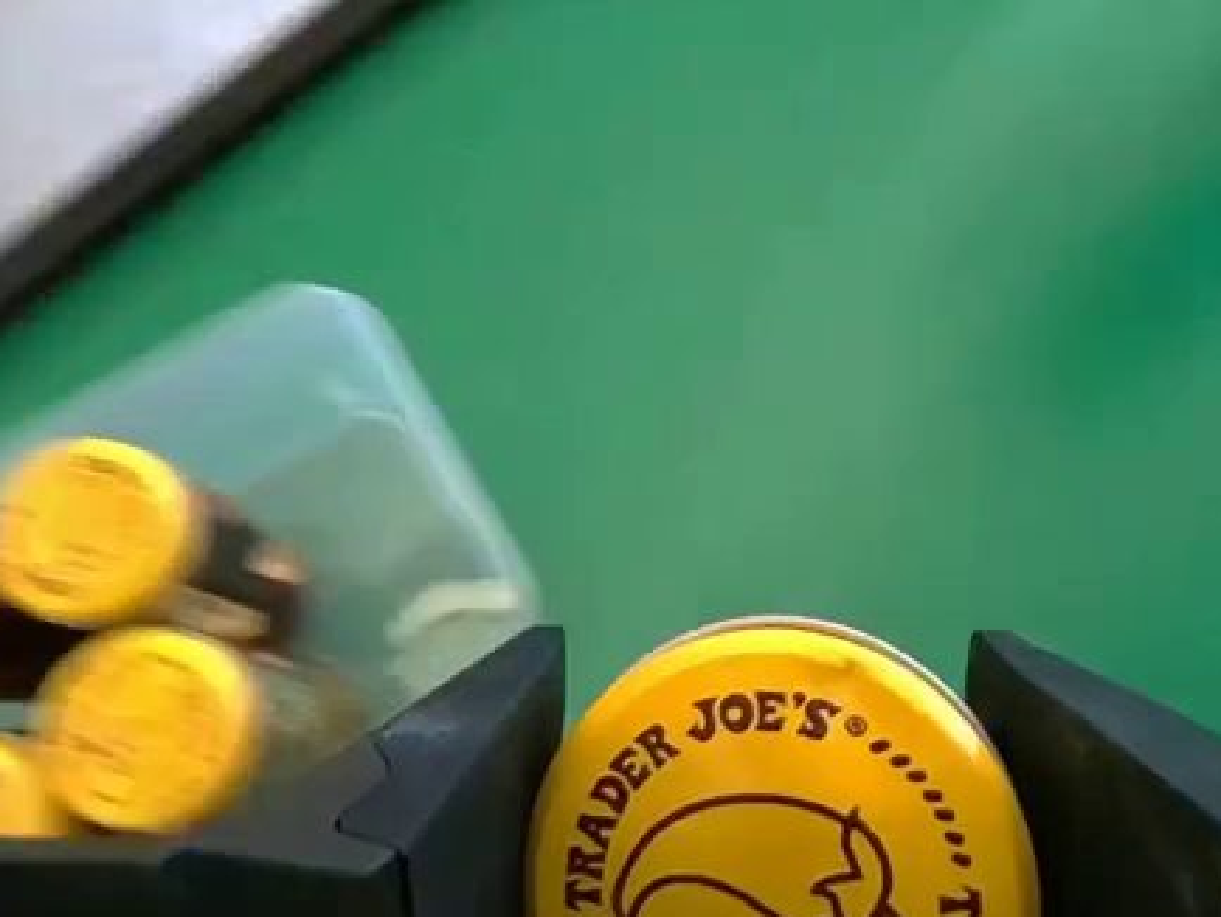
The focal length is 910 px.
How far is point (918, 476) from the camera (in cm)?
36.2
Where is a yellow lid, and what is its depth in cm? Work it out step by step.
Position in the image: (780, 859)
Endpoints: (535, 815), (1019, 815)
Apparent size = 1019 - 535 = 484 px
Physical size ≈ 4.4 cm
Depth = focal length × physical size / apparent size = 910 × 4.4 / 484 = 8.3 cm
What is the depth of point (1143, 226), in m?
0.392
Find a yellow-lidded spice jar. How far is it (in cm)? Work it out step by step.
Position in the image: (119, 547)
Endpoints: (136, 619), (151, 454)
Apparent size = √((151 - 136)² + (619 - 454)²) = 166 px
Physical size ≈ 4.4 cm
Depth = focal length × physical size / apparent size = 910 × 4.4 / 166 = 24.1 cm
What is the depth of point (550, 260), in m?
0.378
